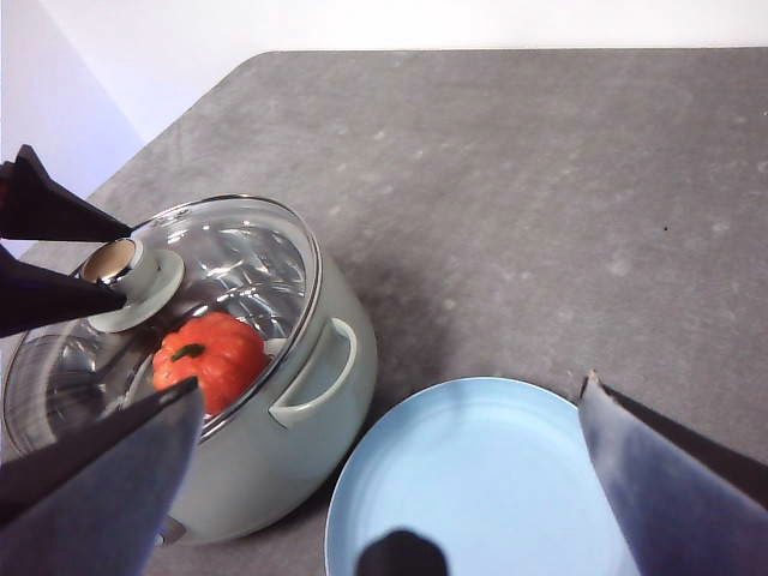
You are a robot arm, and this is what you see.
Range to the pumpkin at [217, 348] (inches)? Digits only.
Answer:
15.3
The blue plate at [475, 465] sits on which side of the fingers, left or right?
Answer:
right
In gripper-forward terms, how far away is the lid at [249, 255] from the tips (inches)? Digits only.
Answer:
13.1
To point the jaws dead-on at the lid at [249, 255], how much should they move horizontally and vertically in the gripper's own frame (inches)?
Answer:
4.9 to the left and 2.8 down
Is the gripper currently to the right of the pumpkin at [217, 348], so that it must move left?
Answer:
Yes
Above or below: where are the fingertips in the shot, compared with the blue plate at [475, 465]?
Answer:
Above
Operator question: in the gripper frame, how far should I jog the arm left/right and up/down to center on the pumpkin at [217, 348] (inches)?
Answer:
4.9 to the left and 4.3 down
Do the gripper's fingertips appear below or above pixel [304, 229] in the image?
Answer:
Below
